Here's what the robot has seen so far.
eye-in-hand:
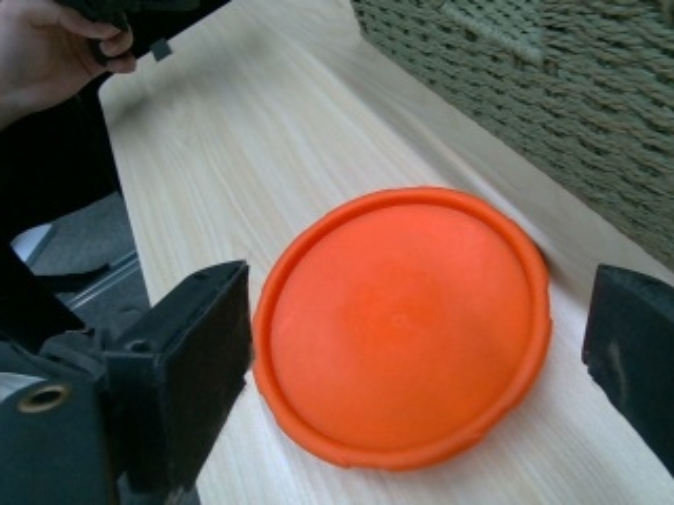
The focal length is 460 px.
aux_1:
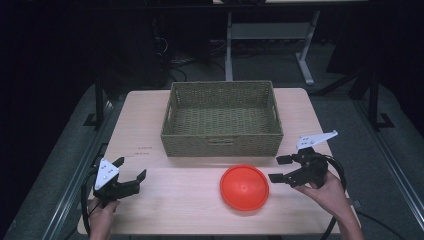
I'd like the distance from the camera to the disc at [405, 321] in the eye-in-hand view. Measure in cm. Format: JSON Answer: {"answer_cm": 23}
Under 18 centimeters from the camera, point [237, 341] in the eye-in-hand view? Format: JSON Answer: {"answer": true}
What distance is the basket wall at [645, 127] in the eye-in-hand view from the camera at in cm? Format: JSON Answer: {"answer_cm": 17}
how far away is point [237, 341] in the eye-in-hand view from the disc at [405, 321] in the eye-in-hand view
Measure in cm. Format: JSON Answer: {"answer_cm": 15}
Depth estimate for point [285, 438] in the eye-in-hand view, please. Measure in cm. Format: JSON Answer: {"answer_cm": 23}
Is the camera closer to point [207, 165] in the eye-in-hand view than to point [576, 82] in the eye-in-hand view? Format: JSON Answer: {"answer": false}
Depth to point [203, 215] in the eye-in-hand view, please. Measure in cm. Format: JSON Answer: {"answer_cm": 35}
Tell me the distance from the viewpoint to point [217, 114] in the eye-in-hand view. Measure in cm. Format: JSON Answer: {"answer_cm": 43}
